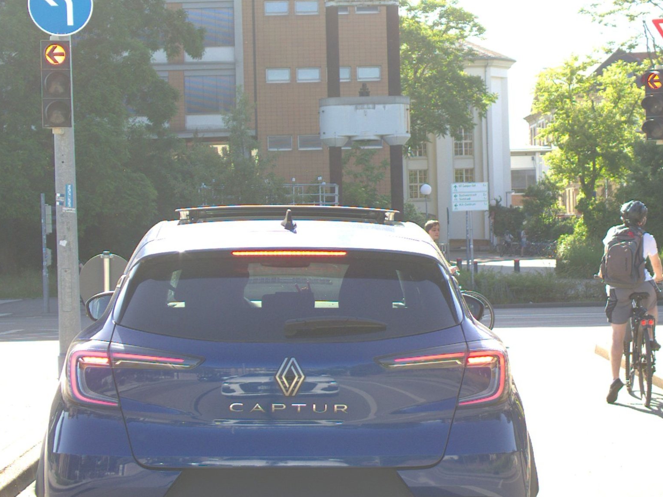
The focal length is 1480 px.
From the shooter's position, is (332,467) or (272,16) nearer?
(332,467)

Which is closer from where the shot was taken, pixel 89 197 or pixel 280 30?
pixel 89 197

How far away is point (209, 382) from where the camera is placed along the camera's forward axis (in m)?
4.86

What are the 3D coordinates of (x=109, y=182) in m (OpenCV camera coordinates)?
(-8.04, -2.38, 53.55)

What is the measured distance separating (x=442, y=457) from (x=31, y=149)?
48411 mm

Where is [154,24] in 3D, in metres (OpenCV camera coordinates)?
(-7.12, -8.95, 59.53)

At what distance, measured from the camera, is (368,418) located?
4.92 meters

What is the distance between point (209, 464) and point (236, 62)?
75732 mm

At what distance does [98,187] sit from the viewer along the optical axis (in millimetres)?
60216

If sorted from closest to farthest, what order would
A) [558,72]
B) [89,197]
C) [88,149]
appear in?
[88,149]
[89,197]
[558,72]

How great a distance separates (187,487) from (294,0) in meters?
76.0

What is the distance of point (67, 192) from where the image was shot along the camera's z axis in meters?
52.8

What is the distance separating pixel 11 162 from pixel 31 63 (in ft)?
12.0

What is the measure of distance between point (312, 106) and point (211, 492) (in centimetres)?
7506

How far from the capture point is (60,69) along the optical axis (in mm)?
51829

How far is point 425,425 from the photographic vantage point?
4926mm

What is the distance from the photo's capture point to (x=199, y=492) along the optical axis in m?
4.84

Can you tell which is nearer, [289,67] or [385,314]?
[385,314]

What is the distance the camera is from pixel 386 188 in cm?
6418

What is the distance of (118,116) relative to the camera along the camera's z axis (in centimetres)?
5370

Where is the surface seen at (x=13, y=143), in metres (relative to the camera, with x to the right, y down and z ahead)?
(-10.99, -3.59, 51.13)

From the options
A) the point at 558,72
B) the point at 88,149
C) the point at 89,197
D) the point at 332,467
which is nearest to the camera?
the point at 332,467

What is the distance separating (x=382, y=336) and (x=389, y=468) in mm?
448
